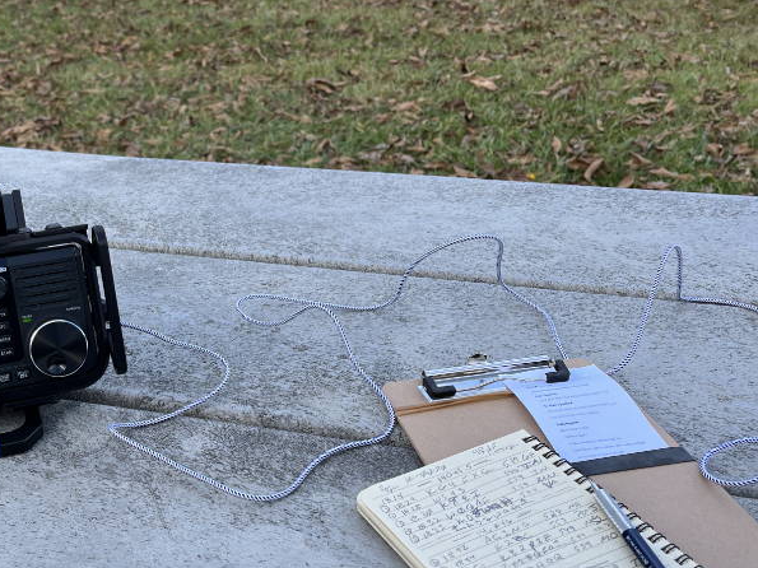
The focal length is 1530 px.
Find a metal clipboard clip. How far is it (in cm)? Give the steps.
Position in the image: (488, 376)
Edges: (421, 385), (568, 367)
Apparent size = √((568 - 421)² + (385 - 367)²) = 148 px
Actual size ≈ 8.1 cm
Depth = focal length × actual size / apparent size = 1530 × 8.1 / 148 = 83.7 cm
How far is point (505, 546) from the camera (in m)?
0.70
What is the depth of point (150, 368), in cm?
87.1
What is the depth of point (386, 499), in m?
0.73
